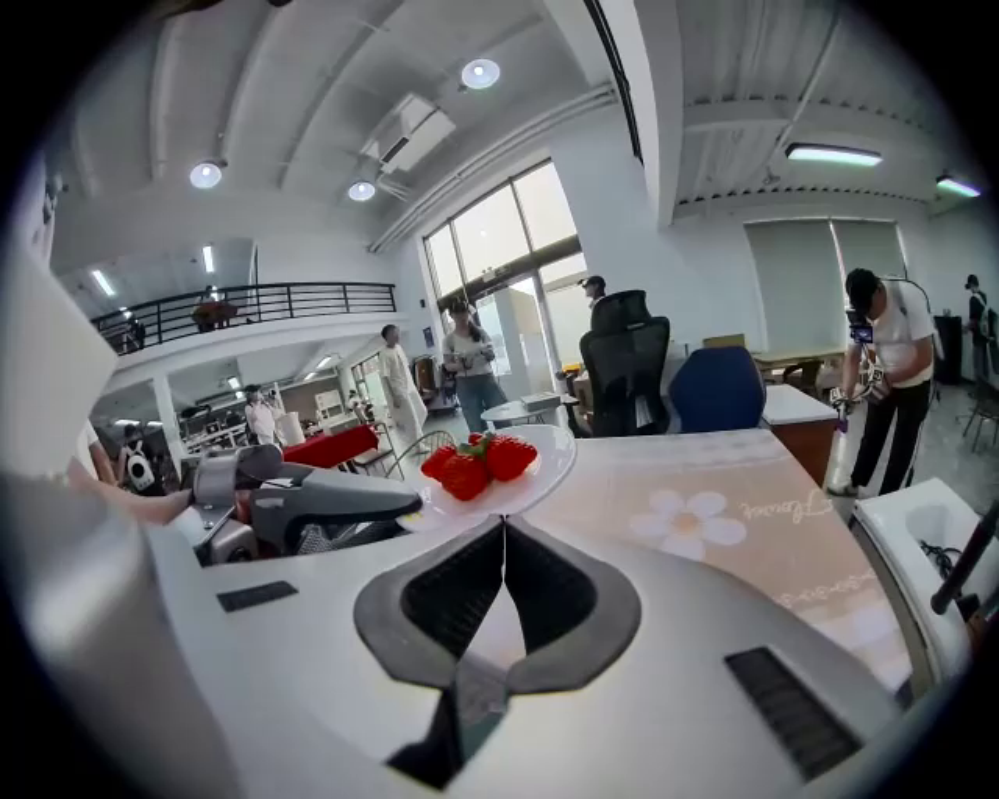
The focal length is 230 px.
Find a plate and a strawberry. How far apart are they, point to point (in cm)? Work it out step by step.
Plate: pixel (494, 498), depth ≈ 13.4 cm
Strawberry: pixel (508, 456), depth ≈ 15.3 cm
Offset in the image plane ≈ 2.3 cm
Depth offset = 15.3 - 13.4 = 1.9 cm
Straight-line distance = √(offset in the image plane² + depth offset²) = √(2.3² + 1.9²) = 3.0 cm
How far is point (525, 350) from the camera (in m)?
3.233
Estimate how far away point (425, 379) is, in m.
5.171
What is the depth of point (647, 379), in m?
1.123
